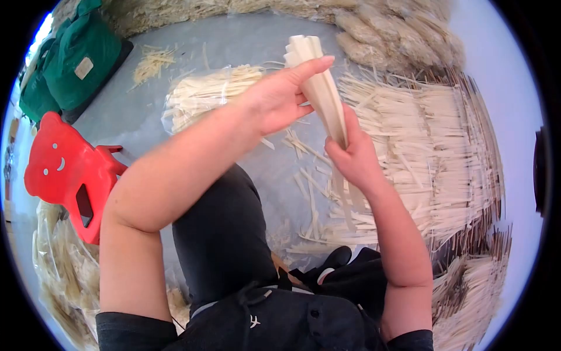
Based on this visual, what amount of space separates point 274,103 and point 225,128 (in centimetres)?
6.2

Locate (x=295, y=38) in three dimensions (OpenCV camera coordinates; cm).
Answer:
(2.9, -18.0, 19.1)

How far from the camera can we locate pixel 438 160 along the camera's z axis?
709mm

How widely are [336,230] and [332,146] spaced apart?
1.861 ft

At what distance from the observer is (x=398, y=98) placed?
2.710 ft

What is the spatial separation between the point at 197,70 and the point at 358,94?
91.1cm

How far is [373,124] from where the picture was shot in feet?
2.712

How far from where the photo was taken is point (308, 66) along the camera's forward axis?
180 mm

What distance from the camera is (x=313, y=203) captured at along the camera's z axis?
0.743m

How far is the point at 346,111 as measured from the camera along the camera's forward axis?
244mm

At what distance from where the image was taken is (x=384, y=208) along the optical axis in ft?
0.736

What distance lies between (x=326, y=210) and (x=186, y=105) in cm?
67.5

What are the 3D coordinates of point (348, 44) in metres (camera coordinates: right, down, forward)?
(0.492, -0.850, 0.898)

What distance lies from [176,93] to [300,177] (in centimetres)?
58.0

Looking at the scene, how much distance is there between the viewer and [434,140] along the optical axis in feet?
2.367

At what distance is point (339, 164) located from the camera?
25.2 centimetres

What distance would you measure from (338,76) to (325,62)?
35.18 inches

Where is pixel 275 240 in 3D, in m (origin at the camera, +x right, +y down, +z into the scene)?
(0.005, 0.276, 0.692)
